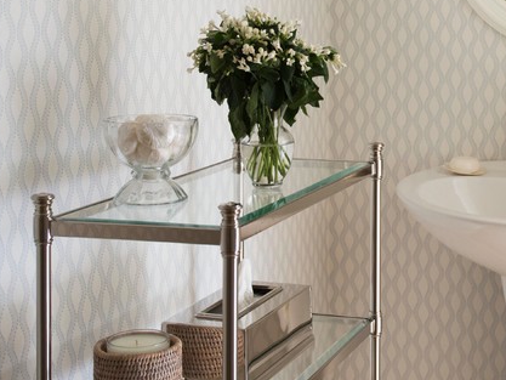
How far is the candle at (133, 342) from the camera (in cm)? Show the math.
Opposite edges: (104, 346), (170, 338)
Physical size ≈ 9.7 cm
Size in the image = √((170 - 104)² + (346 - 338)²) = 66 px
Focal length ≈ 1080 px
Depth = focal length · physical size / size in the image = 1080 · 9.7 / 66 = 158.7 cm
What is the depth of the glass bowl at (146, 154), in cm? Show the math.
Opposite edges: (105, 131), (197, 131)
Physical size ≈ 13.5 cm
Size in the image = 197 - 105 = 92 px
Depth = focal length · physical size / size in the image = 1080 · 13.5 / 92 = 158.5 cm
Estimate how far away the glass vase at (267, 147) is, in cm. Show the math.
Opposite edges: (267, 115), (267, 188)
Physical size ≈ 11.9 cm
Size in the image = 188 - 115 = 73 px
Depth = focal length · physical size / size in the image = 1080 · 11.9 / 73 = 176.1 cm
